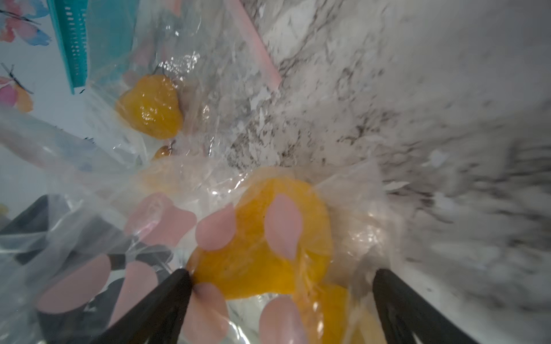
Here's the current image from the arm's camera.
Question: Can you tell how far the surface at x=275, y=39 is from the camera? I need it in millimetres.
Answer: Somewhere near 139 millimetres.

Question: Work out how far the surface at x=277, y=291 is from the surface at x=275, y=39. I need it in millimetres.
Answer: Around 150 millimetres.

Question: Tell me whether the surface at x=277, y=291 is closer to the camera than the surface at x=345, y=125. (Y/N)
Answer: Y

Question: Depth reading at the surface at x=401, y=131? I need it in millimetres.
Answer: Close to 96 millimetres.

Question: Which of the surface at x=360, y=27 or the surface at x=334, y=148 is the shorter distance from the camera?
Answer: the surface at x=360, y=27

